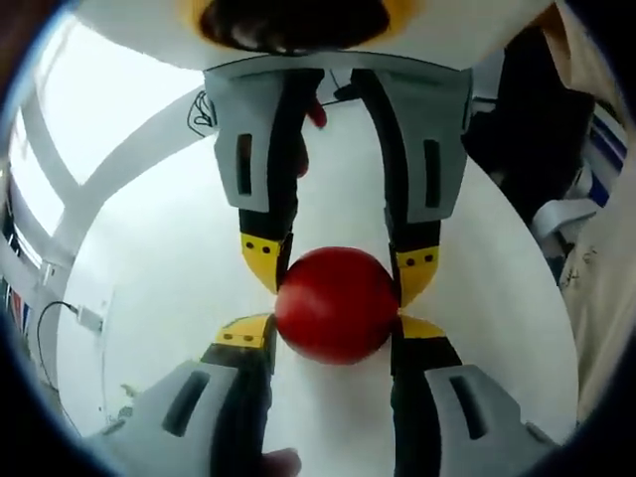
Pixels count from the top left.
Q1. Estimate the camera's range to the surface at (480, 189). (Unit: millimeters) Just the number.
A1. 182

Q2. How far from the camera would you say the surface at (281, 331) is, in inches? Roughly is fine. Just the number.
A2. 4

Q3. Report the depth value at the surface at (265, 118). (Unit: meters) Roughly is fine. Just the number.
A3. 0.07

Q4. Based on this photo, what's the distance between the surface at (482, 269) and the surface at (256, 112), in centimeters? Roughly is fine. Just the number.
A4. 18

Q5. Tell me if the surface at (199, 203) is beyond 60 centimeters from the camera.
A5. No.

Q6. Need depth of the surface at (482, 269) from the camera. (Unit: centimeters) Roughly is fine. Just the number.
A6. 13

